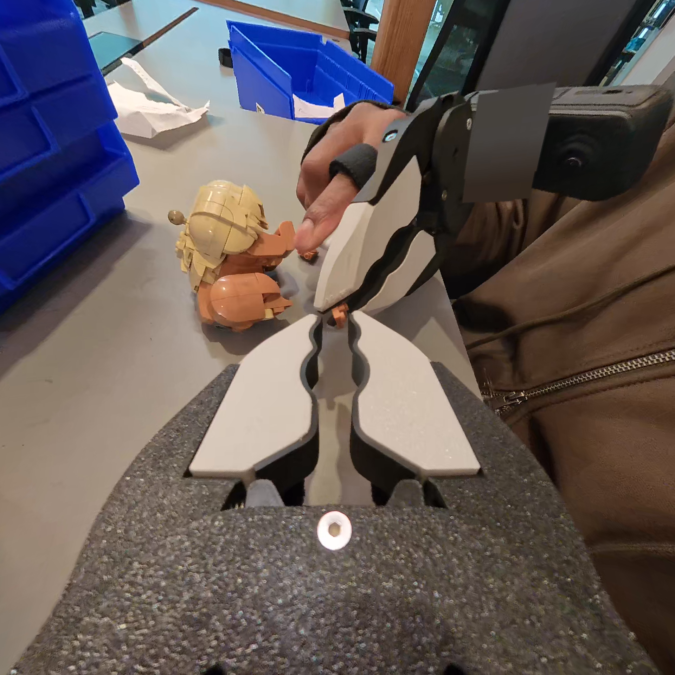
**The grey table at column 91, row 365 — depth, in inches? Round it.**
7 inches

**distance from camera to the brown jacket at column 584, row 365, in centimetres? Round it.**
20 centimetres

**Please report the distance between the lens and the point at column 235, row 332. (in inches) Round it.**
9 inches

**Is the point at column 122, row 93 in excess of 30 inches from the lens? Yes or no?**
no

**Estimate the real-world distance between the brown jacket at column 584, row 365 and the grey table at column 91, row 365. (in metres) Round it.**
0.34 metres

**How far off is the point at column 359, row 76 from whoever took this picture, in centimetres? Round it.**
58 centimetres

